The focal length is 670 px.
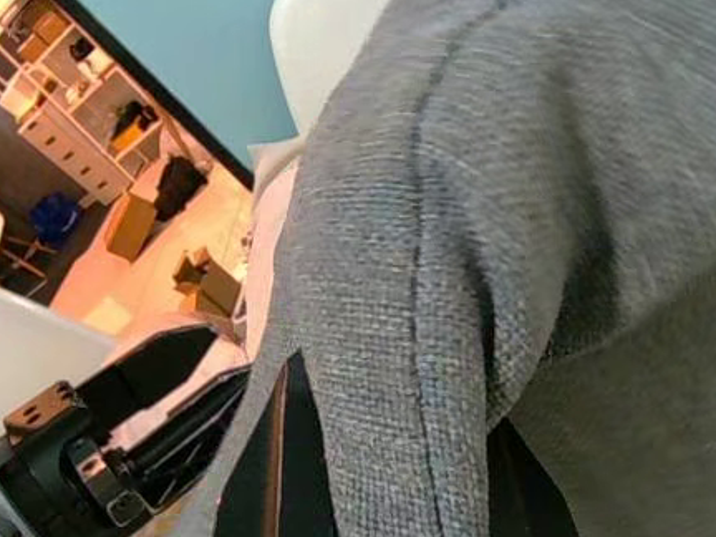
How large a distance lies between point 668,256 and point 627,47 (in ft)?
0.09

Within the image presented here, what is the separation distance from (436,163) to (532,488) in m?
0.04

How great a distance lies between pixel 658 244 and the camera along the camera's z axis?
8.1cm

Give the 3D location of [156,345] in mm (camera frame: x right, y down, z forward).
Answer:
(-86, 33, 282)

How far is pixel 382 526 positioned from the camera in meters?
0.06

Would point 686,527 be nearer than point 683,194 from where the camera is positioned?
No

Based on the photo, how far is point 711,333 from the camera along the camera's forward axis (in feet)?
0.35

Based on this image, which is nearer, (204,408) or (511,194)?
(511,194)

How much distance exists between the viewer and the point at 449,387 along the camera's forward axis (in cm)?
6.6

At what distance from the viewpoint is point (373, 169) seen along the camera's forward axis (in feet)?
0.25

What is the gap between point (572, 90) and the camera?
3.18 inches

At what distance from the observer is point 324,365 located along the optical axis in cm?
7.2

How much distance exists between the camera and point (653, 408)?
10.6 cm

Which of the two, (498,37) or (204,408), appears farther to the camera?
(204,408)

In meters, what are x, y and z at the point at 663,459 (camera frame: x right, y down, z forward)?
(0.048, 0.030, 0.109)

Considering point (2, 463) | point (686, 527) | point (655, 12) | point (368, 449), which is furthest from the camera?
point (2, 463)

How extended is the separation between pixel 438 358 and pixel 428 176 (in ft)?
0.06

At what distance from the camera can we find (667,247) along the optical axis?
0.08m

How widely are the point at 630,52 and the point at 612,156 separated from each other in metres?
0.02

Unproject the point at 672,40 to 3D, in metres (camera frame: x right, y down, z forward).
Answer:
(0.040, -0.029, 0.088)

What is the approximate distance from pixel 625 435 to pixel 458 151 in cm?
5.7

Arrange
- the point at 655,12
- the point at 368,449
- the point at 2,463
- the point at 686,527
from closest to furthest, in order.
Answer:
1. the point at 368,449
2. the point at 655,12
3. the point at 686,527
4. the point at 2,463
